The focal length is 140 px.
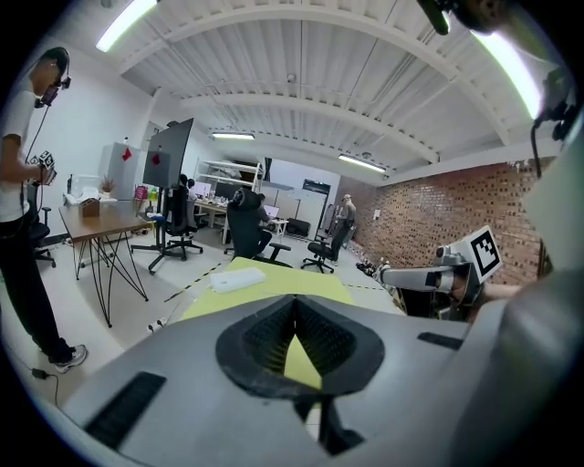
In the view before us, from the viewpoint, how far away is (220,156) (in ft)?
13.890

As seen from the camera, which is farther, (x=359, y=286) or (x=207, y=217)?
(x=207, y=217)

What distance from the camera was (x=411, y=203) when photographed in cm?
244.1

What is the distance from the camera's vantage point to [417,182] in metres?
2.315

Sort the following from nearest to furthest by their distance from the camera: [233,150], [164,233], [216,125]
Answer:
[164,233] → [216,125] → [233,150]

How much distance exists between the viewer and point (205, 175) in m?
3.372

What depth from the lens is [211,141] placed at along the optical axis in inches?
138.77

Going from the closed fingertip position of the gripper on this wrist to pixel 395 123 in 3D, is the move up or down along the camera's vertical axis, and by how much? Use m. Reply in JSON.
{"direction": "up", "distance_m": 1.751}

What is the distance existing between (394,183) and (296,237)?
3.357m

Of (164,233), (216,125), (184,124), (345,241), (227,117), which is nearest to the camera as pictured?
(184,124)

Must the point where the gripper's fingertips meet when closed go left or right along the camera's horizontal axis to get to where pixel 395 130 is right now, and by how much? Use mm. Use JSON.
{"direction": "right", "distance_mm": 1742}

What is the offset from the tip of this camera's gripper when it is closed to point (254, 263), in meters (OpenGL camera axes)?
(-0.226, -0.145, -0.620)

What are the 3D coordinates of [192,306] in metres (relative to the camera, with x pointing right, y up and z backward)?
(-0.300, -0.236, -0.320)

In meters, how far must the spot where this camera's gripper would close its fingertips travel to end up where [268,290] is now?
0.472

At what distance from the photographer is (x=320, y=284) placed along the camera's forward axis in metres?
0.673

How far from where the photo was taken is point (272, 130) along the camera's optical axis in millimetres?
3089

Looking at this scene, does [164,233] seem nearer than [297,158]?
Yes

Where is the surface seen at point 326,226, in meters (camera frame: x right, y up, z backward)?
(1.322, 0.022, -5.561)

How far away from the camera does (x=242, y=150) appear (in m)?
3.766

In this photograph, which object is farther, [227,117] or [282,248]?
[227,117]

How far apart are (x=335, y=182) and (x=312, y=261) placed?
3836 mm

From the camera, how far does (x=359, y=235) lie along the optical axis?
14.797 ft

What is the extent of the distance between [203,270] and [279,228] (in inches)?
56.83

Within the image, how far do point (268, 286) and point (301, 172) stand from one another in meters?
5.274

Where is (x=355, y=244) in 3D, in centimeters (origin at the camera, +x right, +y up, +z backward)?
(202.2, -58.4, -430.5)

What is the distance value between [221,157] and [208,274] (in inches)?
171.99

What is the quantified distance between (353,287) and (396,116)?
2.861m
